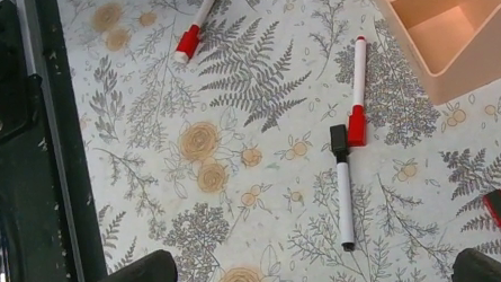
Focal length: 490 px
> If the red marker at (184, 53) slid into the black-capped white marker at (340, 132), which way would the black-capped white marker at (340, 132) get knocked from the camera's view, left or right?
right
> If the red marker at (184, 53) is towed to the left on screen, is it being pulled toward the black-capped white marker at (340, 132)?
no
